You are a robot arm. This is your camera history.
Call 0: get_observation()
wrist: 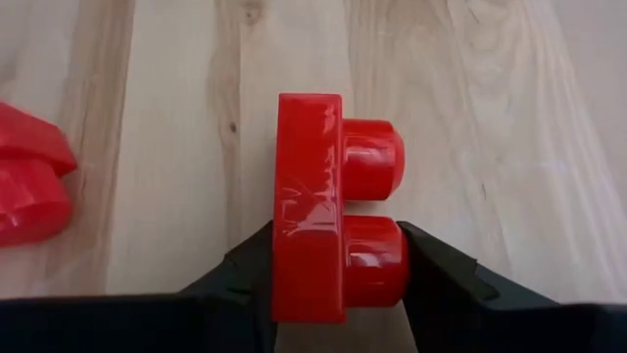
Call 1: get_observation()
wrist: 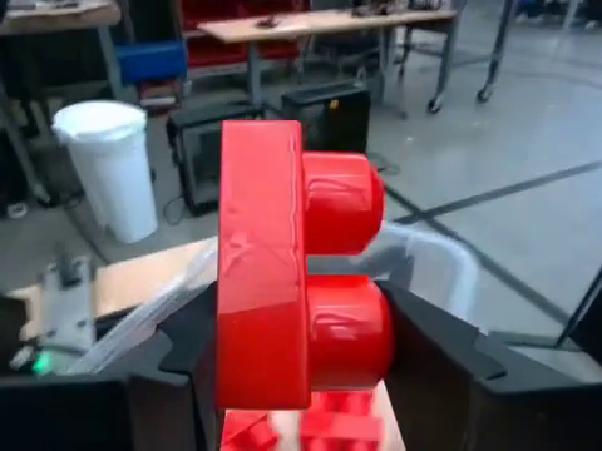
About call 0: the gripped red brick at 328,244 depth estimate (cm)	7.4
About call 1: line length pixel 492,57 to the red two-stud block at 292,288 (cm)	418.3
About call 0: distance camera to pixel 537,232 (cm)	10.8
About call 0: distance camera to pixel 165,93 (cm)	12.2
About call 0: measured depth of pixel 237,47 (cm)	12.7
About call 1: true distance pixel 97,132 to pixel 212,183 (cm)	66.5
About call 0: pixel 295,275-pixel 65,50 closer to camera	pixel 295,275
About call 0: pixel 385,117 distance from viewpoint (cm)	11.9
